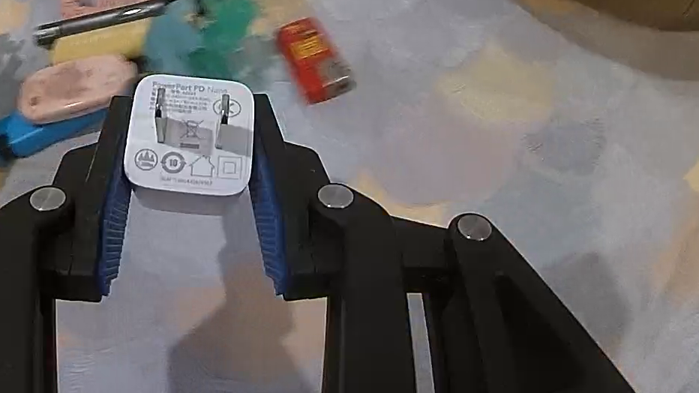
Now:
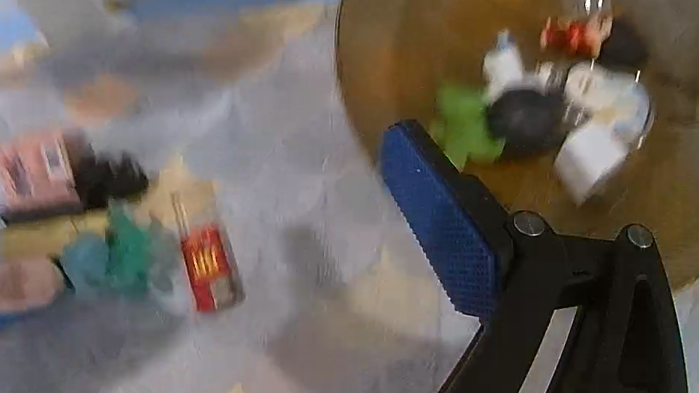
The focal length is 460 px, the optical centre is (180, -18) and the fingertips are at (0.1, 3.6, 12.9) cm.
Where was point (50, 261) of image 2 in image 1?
[117, 56]
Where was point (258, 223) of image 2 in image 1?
[357, 20]
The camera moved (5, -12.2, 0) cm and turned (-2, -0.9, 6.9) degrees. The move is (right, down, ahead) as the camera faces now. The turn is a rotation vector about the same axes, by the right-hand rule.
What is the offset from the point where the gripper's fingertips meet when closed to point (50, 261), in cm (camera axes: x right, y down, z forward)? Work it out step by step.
Match in image 1: (117, 56)
Lens distortion: too large to triangulate
Estimated depth: about 20.7 cm
Right of the camera: about -7.0 cm
Down from the camera: about 15.0 cm
From the fingertips = (right, down, depth) - fingertips = (-7.0, 15.0, 20.7) - (0.1, 3.6, 12.9) = (-7.1, 11.4, 7.8) cm
Between the fingers? no
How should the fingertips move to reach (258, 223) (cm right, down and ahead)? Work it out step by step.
Match in image 1: (357, 20)
Lens distortion: too large to triangulate
Estimated depth: about 20.7 cm
Right of the camera: about 3.9 cm
Down from the camera: about 12.2 cm
From the fingertips = (right, down, depth) - fingertips = (3.9, 12.2, 20.7) - (0.1, 3.6, 12.9) = (3.8, 8.6, 7.8) cm
Between the fingers? no
